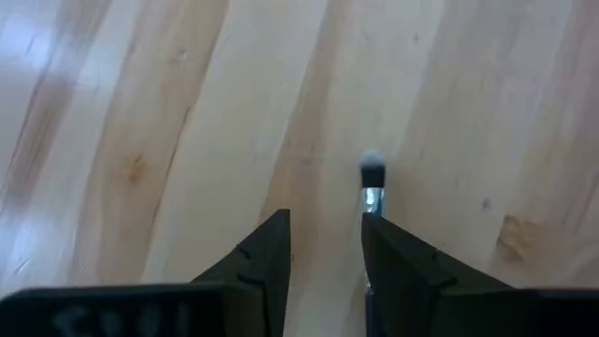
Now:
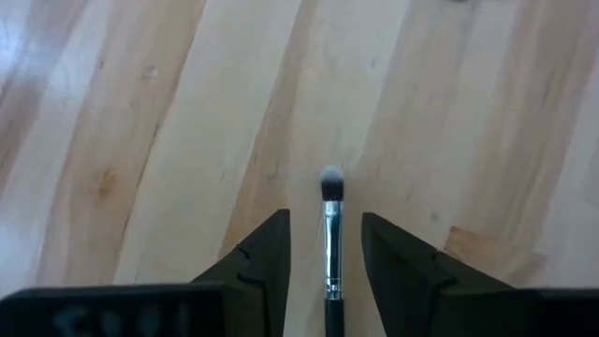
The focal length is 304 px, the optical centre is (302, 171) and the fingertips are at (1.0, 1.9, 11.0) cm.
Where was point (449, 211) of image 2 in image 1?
[503, 199]
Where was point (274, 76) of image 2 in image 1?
[308, 57]
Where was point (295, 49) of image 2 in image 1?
[330, 28]
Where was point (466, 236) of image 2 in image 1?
[524, 226]
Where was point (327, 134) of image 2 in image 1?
[366, 116]
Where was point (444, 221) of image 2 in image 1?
[497, 210]
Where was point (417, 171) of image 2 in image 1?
[466, 155]
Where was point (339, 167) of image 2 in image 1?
[379, 151]
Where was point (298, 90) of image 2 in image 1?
[333, 71]
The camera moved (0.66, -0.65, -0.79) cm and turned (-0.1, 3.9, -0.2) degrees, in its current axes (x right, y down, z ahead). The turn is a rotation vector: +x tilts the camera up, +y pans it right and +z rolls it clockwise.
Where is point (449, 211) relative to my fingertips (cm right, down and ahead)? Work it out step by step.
Match in image 1: (503, 199)
Lens distortion: small
Corrected for the turn = (503, 199) rotated by (0.1, -3.9, 0.2) degrees = (474, 198)
Disparity in x = 474 - 449 = 25 px
Pixels from centre = 474 - 302 = 172 px
Depth = (focal length · move right - pixels from centre · move ahead) / disparity = (304 · 0.66 - 172 · (-0.79)) / 25 = (200.64 - (-135.88)) / 25 = 336.52 / 25 = 13.5 cm
Right of the camera = (x - centre x) · depth / focal length = (449 - 302) · 13.5 / 304 = 6.5 cm
Down from the camera = (y - centre y) · depth / focal length = (211 - 171) · 13.5 / 304 = 1.8 cm
From the fingertips = (right, down, depth) - fingertips = (6.5, 1.8, 13.5) - (1.0, 1.9, 11.0) = (5.5, -0.1, 2.5) cm
Would the fingertips close on that exact spot? no
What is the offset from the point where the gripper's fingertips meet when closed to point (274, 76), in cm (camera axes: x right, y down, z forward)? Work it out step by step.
Match in image 1: (308, 57)
Lens distortion: small
Corrected for the turn = (308, 57) rotated by (0.1, -3.9, 0.2) degrees = (288, 56)
Disparity in y = 56 - 76 = -20 px
Pixels from centre = 56 - 171 = -115 px
Depth = (focal length · move down - pixels from centre · move ahead) / disparity = (304 · (-0.65) - (-115) · (-0.79)) / (-20) = (-197.6 - 90.85) / (-20) = -288.45 / (-20) = 14.4 cm
Right of the camera = (x - centre x) · depth / focal length = (274 - 302) · 14.4 / 304 = -1.3 cm
Down from the camera = (y - centre y) · depth / focal length = (76 - 171) · 14.4 / 304 = -4.5 cm
From the fingertips = (right, down, depth) - fingertips = (-1.3, -4.5, 14.4) - (1.0, 1.9, 11.0) = (-2.3, -6.4, 3.4) cm
Would the fingertips close on that exact spot? no
